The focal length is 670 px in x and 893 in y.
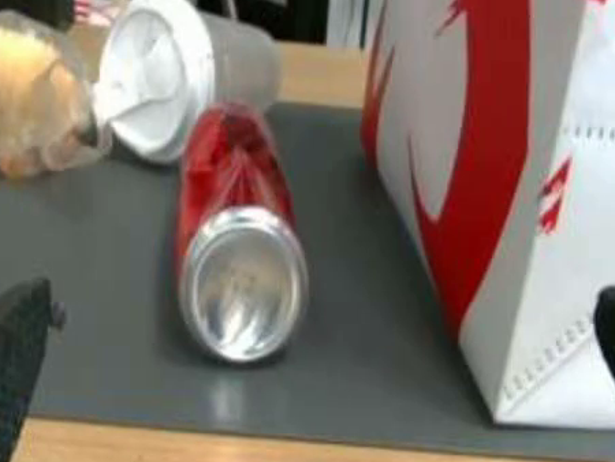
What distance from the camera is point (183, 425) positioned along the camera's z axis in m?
0.26

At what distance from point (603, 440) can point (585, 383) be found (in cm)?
2.1

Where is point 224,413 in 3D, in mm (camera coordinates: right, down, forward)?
(-34, 56, 269)

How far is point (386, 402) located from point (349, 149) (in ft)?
0.91

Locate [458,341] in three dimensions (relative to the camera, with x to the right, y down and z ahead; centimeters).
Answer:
(7.0, 3.9, 31.2)

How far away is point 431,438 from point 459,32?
5.37 inches

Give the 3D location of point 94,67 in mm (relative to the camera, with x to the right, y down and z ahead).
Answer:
(-224, -129, 690)

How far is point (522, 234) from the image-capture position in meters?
0.26

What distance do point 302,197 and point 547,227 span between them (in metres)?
0.22

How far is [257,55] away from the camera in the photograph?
1.751 ft

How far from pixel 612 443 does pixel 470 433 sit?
0.06 meters

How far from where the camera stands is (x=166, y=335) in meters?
0.31

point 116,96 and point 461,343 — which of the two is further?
point 116,96

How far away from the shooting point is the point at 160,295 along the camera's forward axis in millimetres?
336

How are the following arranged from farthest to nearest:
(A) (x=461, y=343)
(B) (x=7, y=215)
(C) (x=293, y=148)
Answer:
(C) (x=293, y=148)
(B) (x=7, y=215)
(A) (x=461, y=343)

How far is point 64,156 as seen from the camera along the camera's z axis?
1.439 ft

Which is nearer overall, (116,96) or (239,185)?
(239,185)

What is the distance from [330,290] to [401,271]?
48mm

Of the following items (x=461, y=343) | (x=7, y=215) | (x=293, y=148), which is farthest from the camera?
(x=293, y=148)

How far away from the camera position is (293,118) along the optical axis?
0.60m

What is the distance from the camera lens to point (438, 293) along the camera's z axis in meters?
0.36

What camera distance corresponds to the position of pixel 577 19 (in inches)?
9.11

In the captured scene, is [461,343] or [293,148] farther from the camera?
[293,148]
